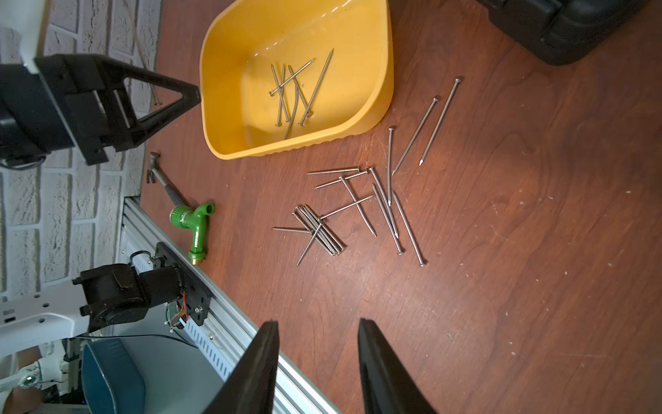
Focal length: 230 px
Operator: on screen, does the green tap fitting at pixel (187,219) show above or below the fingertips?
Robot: The green tap fitting at pixel (187,219) appears above the fingertips in the picture.
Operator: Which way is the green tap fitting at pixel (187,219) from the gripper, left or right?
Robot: My answer: left.
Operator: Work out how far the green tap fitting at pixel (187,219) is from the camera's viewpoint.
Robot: 409 mm, roughly.
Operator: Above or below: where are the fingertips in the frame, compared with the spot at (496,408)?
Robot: The fingertips appear above the spot at (496,408) in the frame.
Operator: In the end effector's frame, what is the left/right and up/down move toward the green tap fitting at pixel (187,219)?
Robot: It's 235 mm left and 118 mm down.
